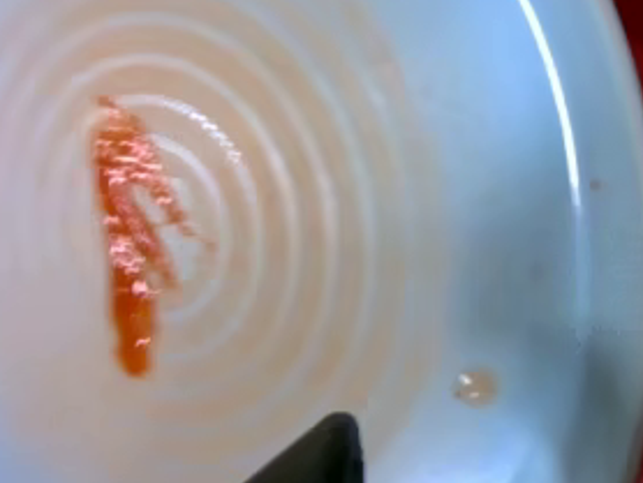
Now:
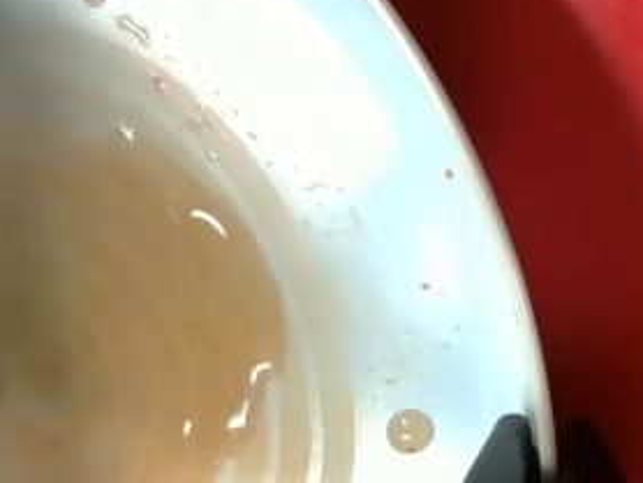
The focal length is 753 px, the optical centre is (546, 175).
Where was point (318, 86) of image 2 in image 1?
out of view
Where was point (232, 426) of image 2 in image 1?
out of view
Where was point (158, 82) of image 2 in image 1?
out of view
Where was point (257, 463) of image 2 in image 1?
out of view
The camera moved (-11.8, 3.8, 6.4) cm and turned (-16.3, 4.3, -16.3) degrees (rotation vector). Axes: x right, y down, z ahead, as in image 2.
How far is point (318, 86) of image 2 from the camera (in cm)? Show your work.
Same point in image 1: out of view, so can't triangulate
Depth ≈ 9.7 cm
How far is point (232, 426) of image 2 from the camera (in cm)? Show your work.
Same point in image 1: out of view, so can't triangulate
Depth ≈ 11.2 cm
